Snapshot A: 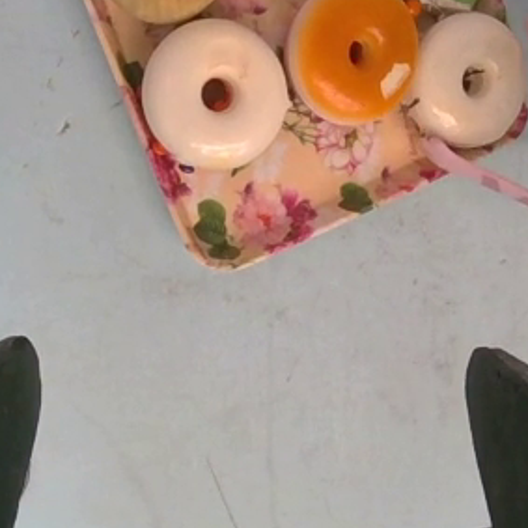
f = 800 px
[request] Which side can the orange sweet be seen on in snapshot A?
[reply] right
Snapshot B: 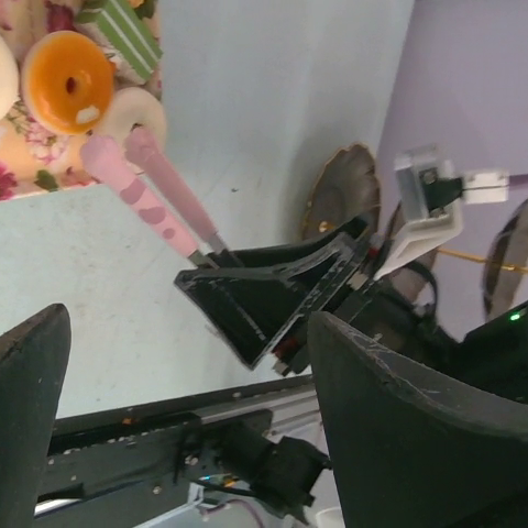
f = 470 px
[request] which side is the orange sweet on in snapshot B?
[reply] left
